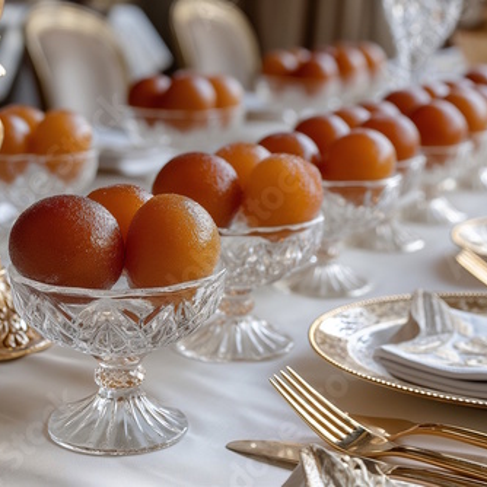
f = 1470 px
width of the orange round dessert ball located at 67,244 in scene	2 in
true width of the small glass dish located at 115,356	3 in
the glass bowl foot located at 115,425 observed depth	26 in
